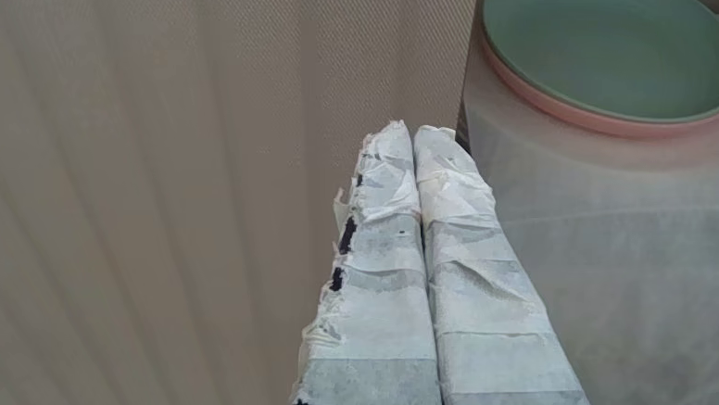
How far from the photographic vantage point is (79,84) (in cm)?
27.4

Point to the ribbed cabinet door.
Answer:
[93, 120]

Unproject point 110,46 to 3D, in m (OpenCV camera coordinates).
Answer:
(-0.108, -0.067, 0.258)

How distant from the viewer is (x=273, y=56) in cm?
25.8

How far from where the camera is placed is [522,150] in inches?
17.12

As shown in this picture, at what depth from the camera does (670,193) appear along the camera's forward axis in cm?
44.3

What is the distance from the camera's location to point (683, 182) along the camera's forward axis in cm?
44.5

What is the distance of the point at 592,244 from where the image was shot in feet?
1.377

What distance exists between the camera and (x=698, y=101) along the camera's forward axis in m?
0.474

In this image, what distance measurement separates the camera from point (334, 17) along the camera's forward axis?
0.245 m

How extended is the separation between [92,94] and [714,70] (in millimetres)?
471

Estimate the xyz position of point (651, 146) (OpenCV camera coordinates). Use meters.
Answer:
(0.223, -0.043, 0.456)
